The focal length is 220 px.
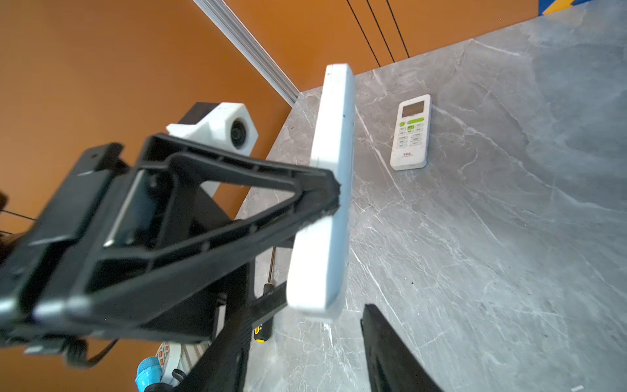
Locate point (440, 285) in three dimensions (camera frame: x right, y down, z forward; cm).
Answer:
(16.4, 11.0, 27.0)

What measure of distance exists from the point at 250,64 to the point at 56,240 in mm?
748

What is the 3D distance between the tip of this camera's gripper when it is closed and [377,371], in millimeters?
33

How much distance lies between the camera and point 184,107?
59.8 cm

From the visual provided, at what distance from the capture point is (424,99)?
397 mm

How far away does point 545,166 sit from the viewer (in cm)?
25.6

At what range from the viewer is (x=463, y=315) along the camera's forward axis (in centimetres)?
24.3

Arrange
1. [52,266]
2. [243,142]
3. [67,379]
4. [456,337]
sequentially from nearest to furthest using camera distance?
[52,266] → [243,142] → [456,337] → [67,379]

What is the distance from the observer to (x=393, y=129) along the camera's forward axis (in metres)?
0.433

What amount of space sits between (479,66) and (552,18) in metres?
0.097

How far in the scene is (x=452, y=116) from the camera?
0.363 m

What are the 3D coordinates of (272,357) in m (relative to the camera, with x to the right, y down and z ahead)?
(-0.058, 0.271, 0.380)

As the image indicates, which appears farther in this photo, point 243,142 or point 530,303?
point 530,303

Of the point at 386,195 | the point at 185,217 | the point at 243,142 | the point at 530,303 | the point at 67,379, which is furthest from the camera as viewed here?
the point at 67,379

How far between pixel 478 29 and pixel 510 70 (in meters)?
0.114

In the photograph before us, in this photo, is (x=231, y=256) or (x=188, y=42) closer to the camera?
(x=231, y=256)

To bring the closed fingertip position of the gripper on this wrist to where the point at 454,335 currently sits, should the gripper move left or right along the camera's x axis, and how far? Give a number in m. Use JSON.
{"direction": "right", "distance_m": 0.164}

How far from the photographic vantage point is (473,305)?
9.53 inches

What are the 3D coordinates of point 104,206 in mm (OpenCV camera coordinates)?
(-66, 5, 72)

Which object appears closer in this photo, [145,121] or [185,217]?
[185,217]

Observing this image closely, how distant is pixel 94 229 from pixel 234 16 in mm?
740

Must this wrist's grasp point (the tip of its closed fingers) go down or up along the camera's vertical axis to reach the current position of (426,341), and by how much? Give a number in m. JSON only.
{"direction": "down", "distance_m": 0.113}

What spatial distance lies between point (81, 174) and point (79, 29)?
2.050 ft

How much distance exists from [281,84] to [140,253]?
2.568ft

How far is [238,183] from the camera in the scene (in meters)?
0.092

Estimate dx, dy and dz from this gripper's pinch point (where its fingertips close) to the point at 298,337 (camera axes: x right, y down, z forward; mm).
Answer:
(-11, 178, 269)

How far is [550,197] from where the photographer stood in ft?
0.791
